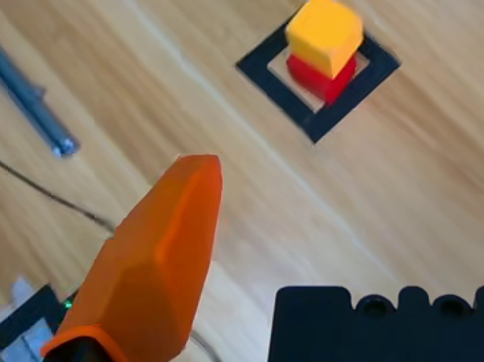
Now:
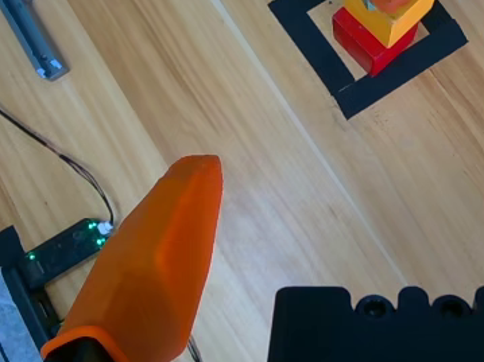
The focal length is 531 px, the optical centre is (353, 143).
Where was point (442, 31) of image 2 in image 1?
[378, 59]
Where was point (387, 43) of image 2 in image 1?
[331, 75]
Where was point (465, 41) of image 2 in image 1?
[399, 63]
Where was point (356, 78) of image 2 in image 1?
[315, 111]
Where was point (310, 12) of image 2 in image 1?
[270, 65]
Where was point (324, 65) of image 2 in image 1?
[288, 105]
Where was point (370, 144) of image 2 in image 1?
[336, 161]
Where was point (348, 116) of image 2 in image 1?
[314, 142]
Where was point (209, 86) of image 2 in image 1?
[197, 139]
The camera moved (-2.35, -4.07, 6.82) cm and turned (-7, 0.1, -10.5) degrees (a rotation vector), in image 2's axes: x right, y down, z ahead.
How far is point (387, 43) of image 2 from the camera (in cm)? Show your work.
In image 1: (331, 75)
Lens distortion: small
Corrected for the turn = (331, 75) rotated by (7, -0.1, 10.5) degrees = (349, 5)
Disparity in x = 349 - 387 = -38 px
Pixels from centre = 349 - 353 = -4 px
Depth = (focal length × move right - pixels from centre × move ahead) / disparity = (531 × (-2.35) - (-4) × 6.82) / (-38) = (-1247.85 - (-27.28)) / (-38) = -1220.57 / (-38) = 32.1 cm
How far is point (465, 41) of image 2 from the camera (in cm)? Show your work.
In image 1: (399, 63)
Lens distortion: small
Corrected for the turn = (399, 63) rotated by (7, -0.1, 10.5) degrees = (419, 5)
Disparity in x = 419 - 465 = -46 px
Pixels from centre = 419 - 353 = 66 px
Depth = (focal length × move right - pixels from centre × move ahead) / disparity = (531 × (-2.35) - 66 × 6.82) / (-46) = (-1247.85 - 450.12) / (-46) = -1697.97 / (-46) = 36.9 cm
